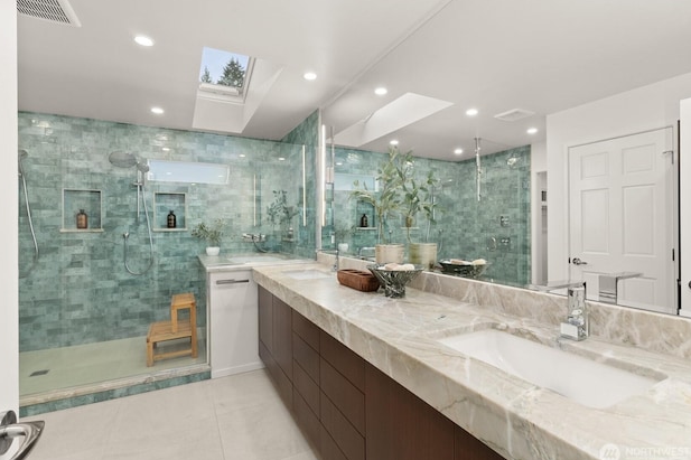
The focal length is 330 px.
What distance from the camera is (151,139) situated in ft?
12.0

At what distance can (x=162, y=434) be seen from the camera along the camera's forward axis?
199 cm

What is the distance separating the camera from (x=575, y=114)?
108 centimetres

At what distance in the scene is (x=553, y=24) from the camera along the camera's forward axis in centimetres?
126

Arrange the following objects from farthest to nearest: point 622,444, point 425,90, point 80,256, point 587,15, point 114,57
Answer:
1. point 80,256
2. point 114,57
3. point 425,90
4. point 587,15
5. point 622,444

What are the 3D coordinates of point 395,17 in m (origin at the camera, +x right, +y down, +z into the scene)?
(0.27, -1.15, 1.76)

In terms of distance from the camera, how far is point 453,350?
0.93 meters

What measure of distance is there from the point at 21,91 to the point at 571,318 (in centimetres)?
407

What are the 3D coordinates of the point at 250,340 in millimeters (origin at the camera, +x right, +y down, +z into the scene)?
(-842, 980, 2875)

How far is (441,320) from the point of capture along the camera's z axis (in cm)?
123

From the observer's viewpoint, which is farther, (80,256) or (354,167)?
(80,256)

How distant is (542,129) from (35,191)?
4.27 metres

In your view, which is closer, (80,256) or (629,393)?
(629,393)

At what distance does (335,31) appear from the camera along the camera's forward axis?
1.91m

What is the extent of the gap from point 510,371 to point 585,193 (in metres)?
0.64

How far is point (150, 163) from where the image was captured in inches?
144

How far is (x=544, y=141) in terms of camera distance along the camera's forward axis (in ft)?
3.88

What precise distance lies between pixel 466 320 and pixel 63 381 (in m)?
3.05

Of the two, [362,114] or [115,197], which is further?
[115,197]

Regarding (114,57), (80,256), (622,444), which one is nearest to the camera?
(622,444)

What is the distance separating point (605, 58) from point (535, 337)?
35.9 inches

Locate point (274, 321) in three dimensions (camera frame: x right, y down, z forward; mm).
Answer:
(-513, 667, 2364)

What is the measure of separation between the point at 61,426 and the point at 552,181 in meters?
3.07
